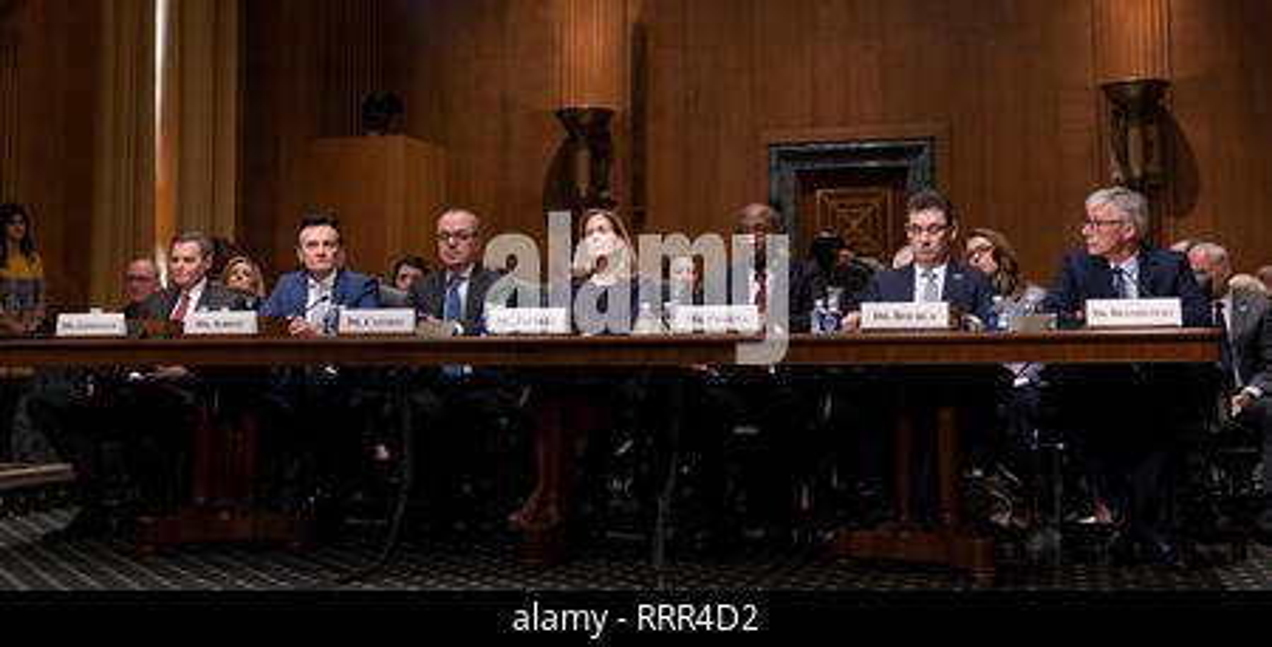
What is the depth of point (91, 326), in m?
4.176
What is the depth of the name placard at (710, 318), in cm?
385.2
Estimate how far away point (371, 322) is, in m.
4.027
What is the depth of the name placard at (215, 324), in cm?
410.5
